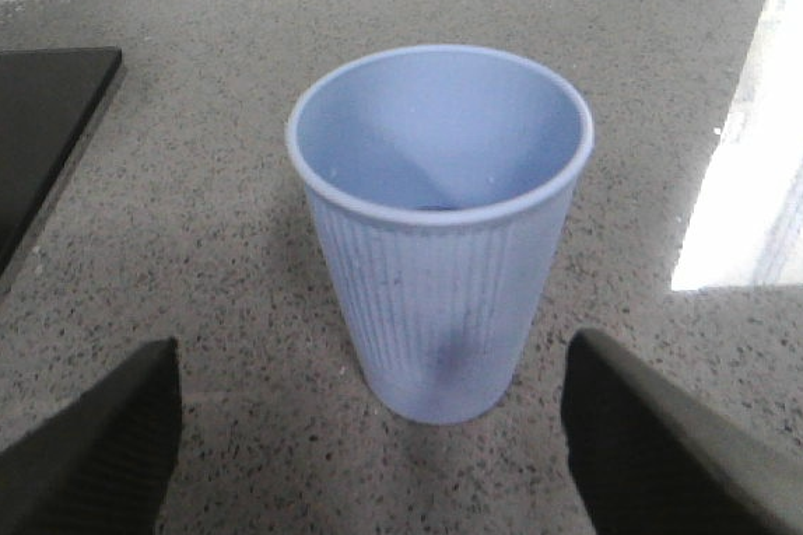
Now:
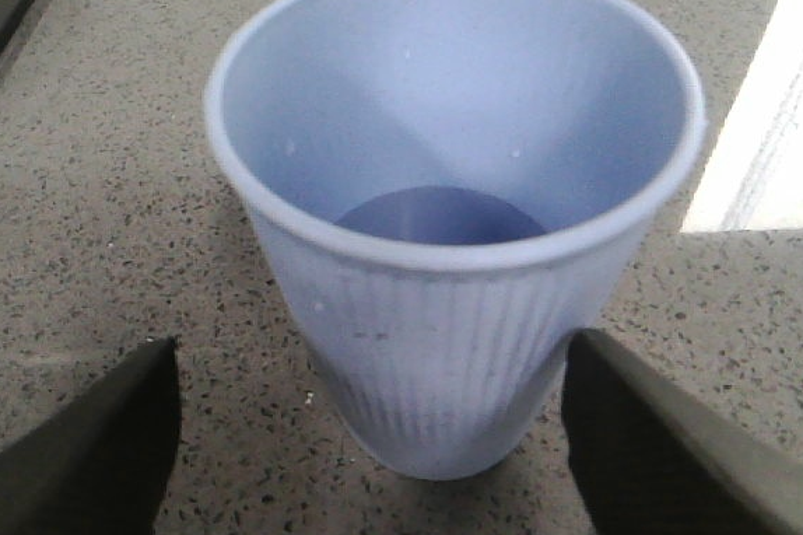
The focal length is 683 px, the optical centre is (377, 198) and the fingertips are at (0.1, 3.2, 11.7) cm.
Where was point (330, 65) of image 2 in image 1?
[362, 117]
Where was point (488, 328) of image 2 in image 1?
[463, 272]
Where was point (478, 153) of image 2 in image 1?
[465, 180]
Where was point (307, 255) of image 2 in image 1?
[351, 225]
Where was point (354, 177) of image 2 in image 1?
[375, 197]
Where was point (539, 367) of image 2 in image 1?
[501, 311]
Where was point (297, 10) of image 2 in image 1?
[340, 80]
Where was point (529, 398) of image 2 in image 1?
[498, 341]
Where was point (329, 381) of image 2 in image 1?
[360, 337]
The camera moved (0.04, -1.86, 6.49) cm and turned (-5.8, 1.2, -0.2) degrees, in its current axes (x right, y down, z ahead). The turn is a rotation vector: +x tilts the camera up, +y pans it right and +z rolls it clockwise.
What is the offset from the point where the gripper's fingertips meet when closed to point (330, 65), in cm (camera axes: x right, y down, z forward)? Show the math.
Same point in image 1: (362, 117)
Lens distortion: small
With the camera's turn undone = (362, 117) rotated by (5.8, -1.2, 0.2) degrees = (348, 46)
Shift in y = 46 - 65 = -19 px
Pixels from centre = 46 - 198 = -152 px
Depth = (focal length * move down - pixels from centre * move ahead) / shift = (683 * (-1.86) - (-152) * 6.49) / (-19) = (-1270.38 - (-986.48)) / (-19) = -283.9 / (-19) = 14.9 cm
Right of the camera = (x - centre x) * depth / focal length = (330 - 377) * 14.9 / 683 = -1.0 cm
Down from the camera = (y - centre y) * depth / focal length = (65 - 198) * 14.9 / 683 = -2.9 cm
From the fingertips = (right, down, depth) - fingertips = (-1.0, -2.9, 14.9) - (0.1, 3.2, 11.7) = (-1.1, -6.1, 3.2) cm
Is that point where the fingertips would close? no
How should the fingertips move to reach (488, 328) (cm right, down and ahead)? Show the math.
Same point in image 1: (463, 272)
Lens distortion: small
With the camera's turn undone = (463, 272) rotated by (5.8, -1.2, 0.2) degrees = (448, 203)
Shift in y = 203 - 328 = -125 px
Pixels from centre = 203 - 198 = 5 px
Depth = (focal length * move down - pixels from centre * move ahead) / shift = (683 * (-1.86) - 5 * 6.49) / (-125) = (-1270.38 - 32.45) / (-125) = -1302.83 / (-125) = 10.4 cm
Right of the camera = (x - centre x) * depth / focal length = (488 - 377) * 10.4 / 683 = 1.7 cm
Down from the camera = (y - centre y) * depth / focal length = (328 - 198) * 10.4 / 683 = 2.0 cm
From the fingertips = (right, down, depth) - fingertips = (1.7, 2.0, 10.4) - (0.1, 3.2, 11.7) = (1.6, -1.2, -1.3) cm
Is that point where the fingertips would close? maybe
